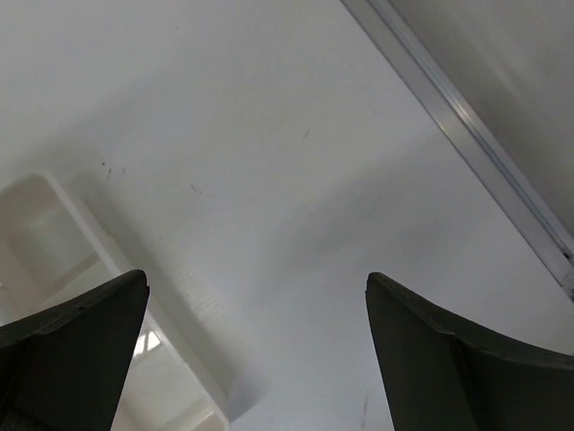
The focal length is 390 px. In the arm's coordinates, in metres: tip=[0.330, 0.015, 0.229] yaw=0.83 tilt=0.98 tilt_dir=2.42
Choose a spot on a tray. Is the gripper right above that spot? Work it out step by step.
Tray: pixel (168, 392)
Spot straight below the gripper: (271, 277)
Error right in the image: about -0.093 m
Error up in the image: about -0.106 m
Image right, in the arm's axes = (cos(yaw), sin(yaw)) = (cos(0.83), sin(0.83)) = (0.675, 0.738)
Image up, in the arm's axes = (-sin(yaw), cos(yaw)) = (-0.738, 0.675)
Move = error right * image right + error up * image up = -0.093 * (0.675, 0.738) + (-0.106) * (-0.738, 0.675) = (0.015, -0.140) m
Goal = tip + move = (0.330, 0.015) + (0.015, -0.140) = (0.345, -0.125) m
Distance to move = sqrt(0.015^2 + (-0.140)^2) = 0.141 m
Lined up (within 0.02 m)? 0.141 >= 0.02, so no
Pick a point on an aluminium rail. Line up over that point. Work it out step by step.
Aluminium rail: pixel (466, 126)
Spot straight below the gripper: (271, 277)
Error right in the image: about 0.207 m
Error up in the image: about 0.158 m
Image right, in the arm's axes = (cos(yaw), sin(yaw)) = (cos(0.83), sin(0.83)) = (0.675, 0.738)
Image up, in the arm's axes = (-sin(yaw), cos(yaw)) = (-0.738, 0.675)
Move = error right * image right + error up * image up = 0.207 * (0.675, 0.738) + 0.158 * (-0.738, 0.675) = (0.023, 0.259) m
Goal = tip + move = (0.330, 0.015) + (0.023, 0.259) = (0.353, 0.274) m
Distance to move = sqrt(0.023^2 + 0.259^2) = 0.260 m
Lined up before the move (within 0.02 m)? 0.260 >= 0.02, so no
